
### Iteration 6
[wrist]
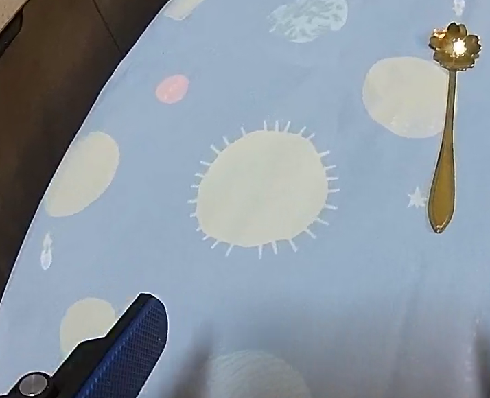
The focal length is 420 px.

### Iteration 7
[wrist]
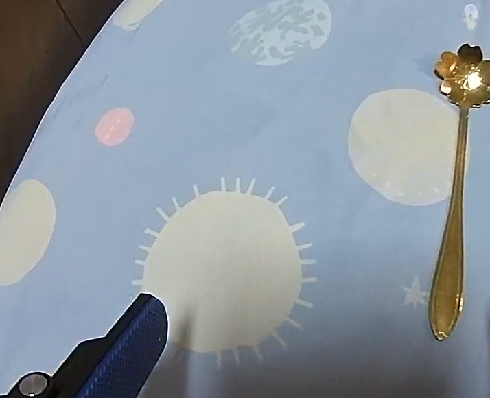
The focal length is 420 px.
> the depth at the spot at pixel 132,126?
189 mm
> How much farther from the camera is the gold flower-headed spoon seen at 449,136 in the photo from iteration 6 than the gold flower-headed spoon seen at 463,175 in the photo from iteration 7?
35 mm
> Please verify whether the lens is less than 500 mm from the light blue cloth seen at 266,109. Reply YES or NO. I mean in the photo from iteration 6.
YES
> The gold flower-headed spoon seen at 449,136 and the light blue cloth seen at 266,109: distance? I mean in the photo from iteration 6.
92 mm
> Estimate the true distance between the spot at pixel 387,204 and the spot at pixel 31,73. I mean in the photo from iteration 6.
381 mm
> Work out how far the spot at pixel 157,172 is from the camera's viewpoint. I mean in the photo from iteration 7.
175 mm
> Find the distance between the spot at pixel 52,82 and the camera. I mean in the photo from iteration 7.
425 mm
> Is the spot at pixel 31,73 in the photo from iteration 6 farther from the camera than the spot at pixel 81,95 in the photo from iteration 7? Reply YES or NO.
YES
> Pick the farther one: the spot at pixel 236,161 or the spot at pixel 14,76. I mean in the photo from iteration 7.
The spot at pixel 14,76
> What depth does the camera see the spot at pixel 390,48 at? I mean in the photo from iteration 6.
211 mm
